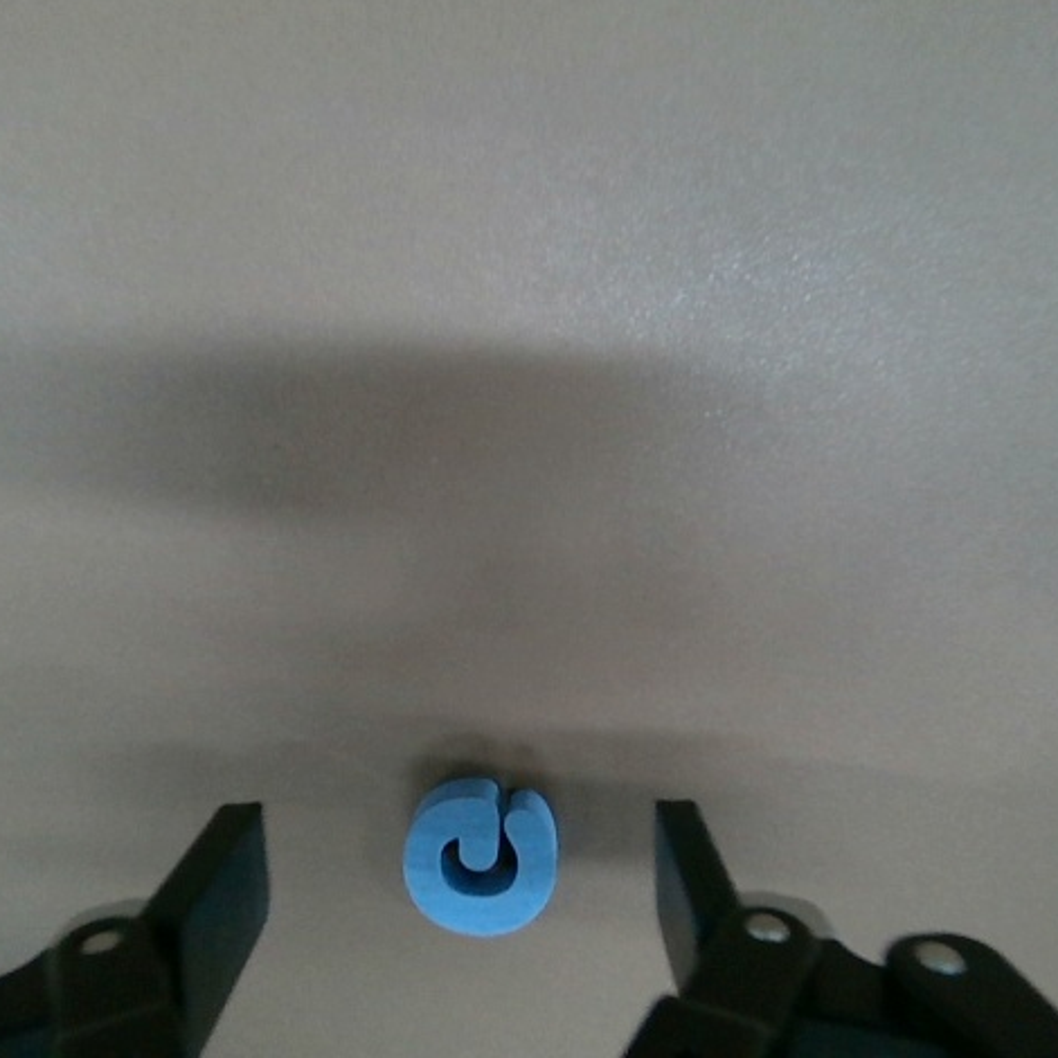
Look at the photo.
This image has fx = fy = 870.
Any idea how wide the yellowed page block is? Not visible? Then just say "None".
None

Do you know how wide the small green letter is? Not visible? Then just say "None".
None

